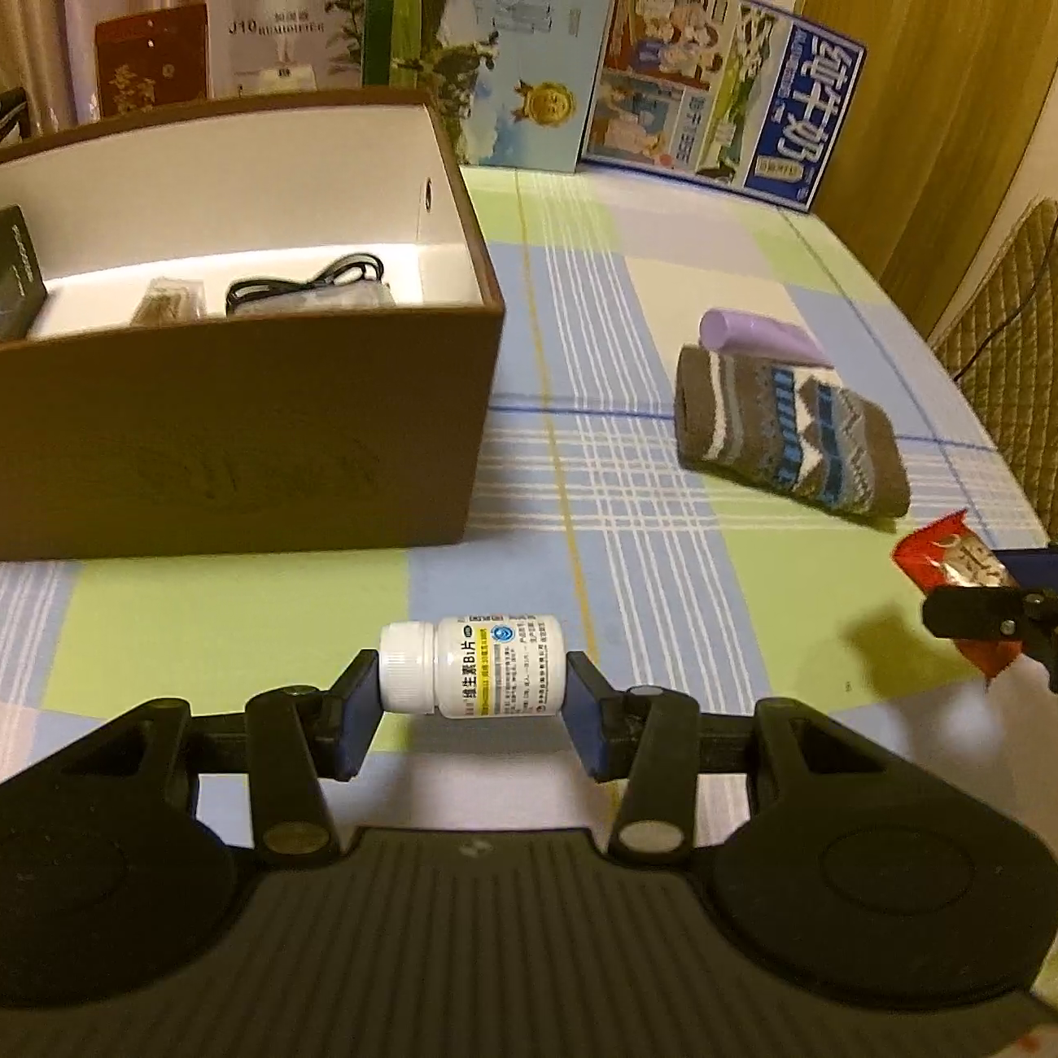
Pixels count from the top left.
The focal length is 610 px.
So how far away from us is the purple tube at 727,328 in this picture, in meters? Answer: about 0.331 meters
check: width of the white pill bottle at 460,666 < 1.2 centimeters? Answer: nope
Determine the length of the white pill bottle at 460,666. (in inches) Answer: about 1.7 inches
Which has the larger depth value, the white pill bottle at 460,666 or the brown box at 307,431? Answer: the brown box
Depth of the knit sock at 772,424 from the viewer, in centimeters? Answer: about 28.8 centimeters
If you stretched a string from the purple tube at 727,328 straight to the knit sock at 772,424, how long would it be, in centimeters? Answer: about 7.8 centimeters
